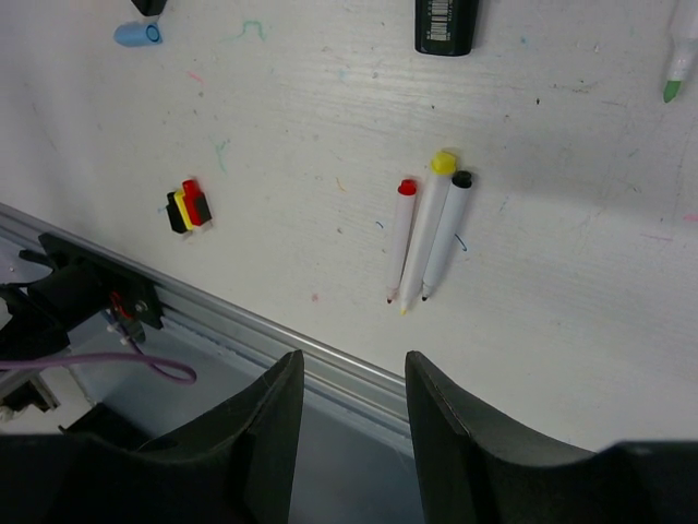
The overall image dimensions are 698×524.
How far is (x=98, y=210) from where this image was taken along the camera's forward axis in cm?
43.0

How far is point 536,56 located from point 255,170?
0.18m

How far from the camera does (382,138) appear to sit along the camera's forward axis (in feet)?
0.72

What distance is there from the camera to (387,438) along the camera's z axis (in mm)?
374

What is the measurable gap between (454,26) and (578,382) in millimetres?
197

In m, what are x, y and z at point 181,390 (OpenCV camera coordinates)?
(-0.242, 0.167, 0.587)

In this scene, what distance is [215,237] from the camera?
0.35 meters

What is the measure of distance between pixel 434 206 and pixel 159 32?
199 millimetres

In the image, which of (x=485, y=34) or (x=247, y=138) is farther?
(x=247, y=138)

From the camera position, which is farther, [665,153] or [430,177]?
[430,177]

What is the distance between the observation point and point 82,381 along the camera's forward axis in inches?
34.83

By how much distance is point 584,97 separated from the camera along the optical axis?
0.545 ft

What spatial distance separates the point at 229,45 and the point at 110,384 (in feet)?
2.43

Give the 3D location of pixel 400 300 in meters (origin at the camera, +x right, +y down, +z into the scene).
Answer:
(0.028, 0.020, 0.274)

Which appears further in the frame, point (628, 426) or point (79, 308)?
point (79, 308)

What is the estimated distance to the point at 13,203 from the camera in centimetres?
54.0

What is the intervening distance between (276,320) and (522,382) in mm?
204

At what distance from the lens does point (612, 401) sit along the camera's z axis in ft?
0.78

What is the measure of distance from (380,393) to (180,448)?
0.29 meters

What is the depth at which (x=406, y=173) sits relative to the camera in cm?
22.5

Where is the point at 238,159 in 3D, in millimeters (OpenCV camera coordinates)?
(-79, -73, 285)

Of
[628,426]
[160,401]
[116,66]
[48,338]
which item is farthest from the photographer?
[160,401]

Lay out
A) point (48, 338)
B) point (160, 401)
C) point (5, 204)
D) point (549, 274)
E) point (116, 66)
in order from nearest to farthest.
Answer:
point (549, 274) → point (116, 66) → point (48, 338) → point (5, 204) → point (160, 401)
